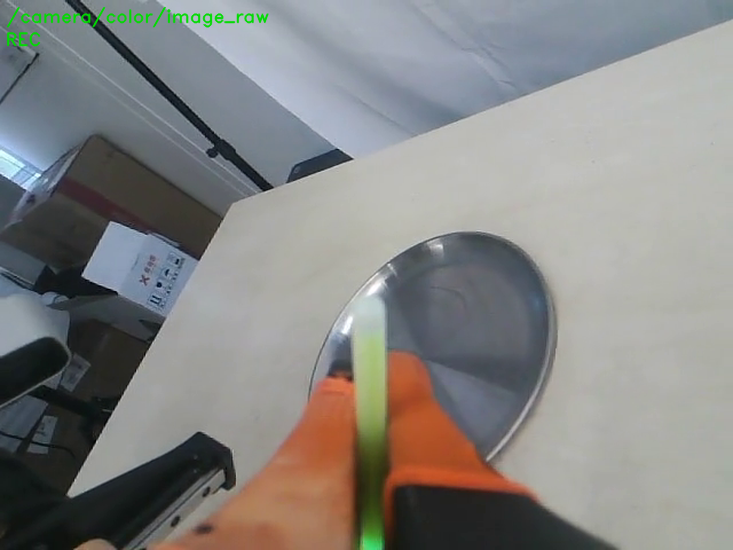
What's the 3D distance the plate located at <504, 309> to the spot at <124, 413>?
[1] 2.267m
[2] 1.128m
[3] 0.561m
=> [3]
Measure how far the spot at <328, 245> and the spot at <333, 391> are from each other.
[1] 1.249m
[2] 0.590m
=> [2]
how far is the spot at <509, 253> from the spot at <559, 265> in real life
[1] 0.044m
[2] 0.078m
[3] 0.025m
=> [1]
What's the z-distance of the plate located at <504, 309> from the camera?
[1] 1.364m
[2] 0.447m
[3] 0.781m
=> [2]
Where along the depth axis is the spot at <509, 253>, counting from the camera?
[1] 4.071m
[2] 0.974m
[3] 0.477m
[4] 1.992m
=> [3]
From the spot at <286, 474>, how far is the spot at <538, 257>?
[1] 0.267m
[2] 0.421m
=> [2]
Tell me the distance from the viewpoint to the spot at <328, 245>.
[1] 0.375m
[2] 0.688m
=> [2]
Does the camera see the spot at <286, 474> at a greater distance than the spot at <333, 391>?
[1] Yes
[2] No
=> [2]
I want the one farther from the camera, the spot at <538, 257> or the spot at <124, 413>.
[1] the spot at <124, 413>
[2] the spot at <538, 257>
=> [1]
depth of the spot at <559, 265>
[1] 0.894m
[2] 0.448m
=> [2]
